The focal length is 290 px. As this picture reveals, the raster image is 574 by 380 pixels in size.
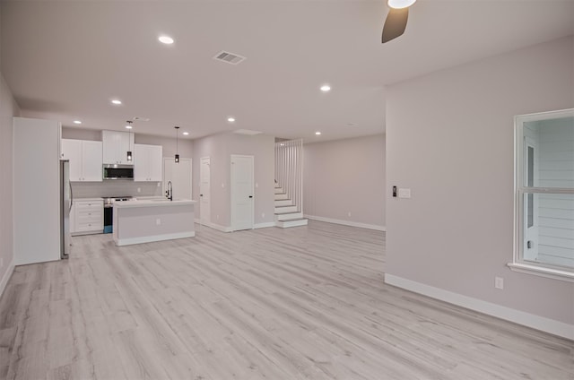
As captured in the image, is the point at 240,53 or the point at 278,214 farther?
the point at 278,214

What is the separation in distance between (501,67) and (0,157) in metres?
5.96

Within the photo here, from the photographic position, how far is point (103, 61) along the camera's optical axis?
323cm

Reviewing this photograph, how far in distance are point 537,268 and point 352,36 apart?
2792 mm

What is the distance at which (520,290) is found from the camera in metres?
2.80

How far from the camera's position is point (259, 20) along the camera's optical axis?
93.2 inches

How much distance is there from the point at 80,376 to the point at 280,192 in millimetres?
8660

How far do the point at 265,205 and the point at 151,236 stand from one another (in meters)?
3.29

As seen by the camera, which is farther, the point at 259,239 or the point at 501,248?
the point at 259,239

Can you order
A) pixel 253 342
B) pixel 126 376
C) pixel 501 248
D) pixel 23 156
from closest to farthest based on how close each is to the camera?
pixel 126 376, pixel 253 342, pixel 501 248, pixel 23 156

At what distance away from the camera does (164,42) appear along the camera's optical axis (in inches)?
109

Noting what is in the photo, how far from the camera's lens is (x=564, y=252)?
2.74 metres

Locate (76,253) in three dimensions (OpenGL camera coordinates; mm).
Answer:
(-4043, -1216, -5504)

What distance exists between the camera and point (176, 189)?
9.18 m

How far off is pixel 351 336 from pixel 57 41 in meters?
3.95

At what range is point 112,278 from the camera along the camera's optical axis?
4109mm

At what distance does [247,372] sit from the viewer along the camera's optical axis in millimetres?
2096

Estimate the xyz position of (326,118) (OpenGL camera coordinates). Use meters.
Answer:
(0.85, 1.55, -6.23)

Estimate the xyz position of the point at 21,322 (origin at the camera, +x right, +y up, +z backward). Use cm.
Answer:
(-262, -130, -282)

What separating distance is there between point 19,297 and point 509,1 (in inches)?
223

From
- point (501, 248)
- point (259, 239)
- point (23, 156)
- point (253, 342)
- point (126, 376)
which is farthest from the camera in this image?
point (259, 239)

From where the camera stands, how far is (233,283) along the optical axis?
3.90 m

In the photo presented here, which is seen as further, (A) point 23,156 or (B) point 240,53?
(A) point 23,156
